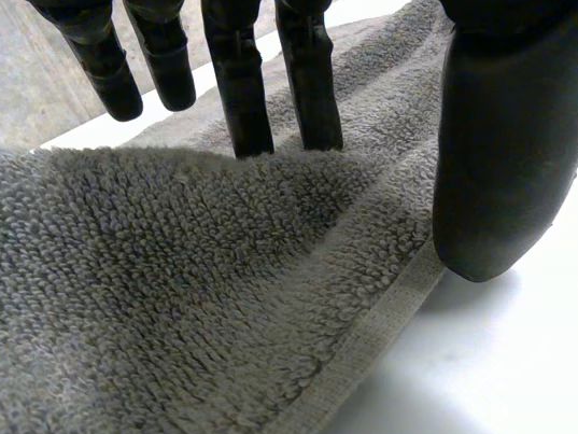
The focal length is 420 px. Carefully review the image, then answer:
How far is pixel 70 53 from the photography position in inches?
24.50

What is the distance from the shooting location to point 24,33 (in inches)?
23.05

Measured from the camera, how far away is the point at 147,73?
2.270 feet

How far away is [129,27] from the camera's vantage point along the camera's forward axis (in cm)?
66.6

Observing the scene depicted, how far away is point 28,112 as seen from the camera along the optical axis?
60.4 centimetres

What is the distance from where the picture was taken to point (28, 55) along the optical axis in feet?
1.943

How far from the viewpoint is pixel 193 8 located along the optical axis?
2.365ft

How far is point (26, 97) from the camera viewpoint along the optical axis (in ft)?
1.965
